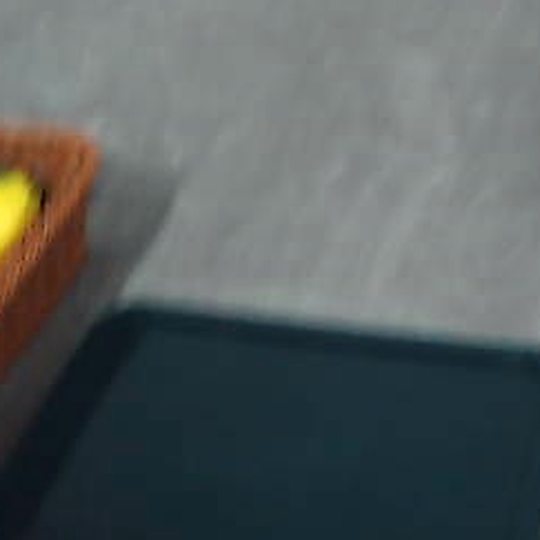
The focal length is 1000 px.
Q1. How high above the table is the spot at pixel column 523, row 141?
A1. approx. 0 inches

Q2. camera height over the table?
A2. approx. 15 inches

